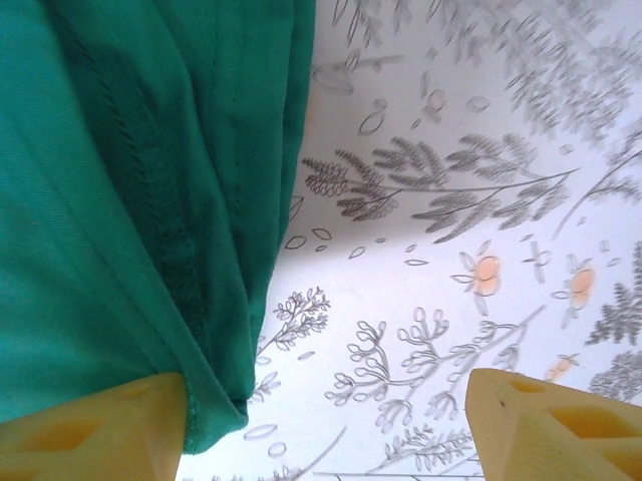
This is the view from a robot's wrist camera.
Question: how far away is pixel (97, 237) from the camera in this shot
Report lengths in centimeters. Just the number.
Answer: 8.4

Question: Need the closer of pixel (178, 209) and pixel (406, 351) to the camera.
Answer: pixel (178, 209)

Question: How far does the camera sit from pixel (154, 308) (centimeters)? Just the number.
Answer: 8.9

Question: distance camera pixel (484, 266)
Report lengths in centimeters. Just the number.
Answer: 15.0

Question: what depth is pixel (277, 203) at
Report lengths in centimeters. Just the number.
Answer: 10.8

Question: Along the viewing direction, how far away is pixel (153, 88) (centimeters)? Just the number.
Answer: 9.2

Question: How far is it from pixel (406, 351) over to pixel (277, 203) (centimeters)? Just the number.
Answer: 7.9

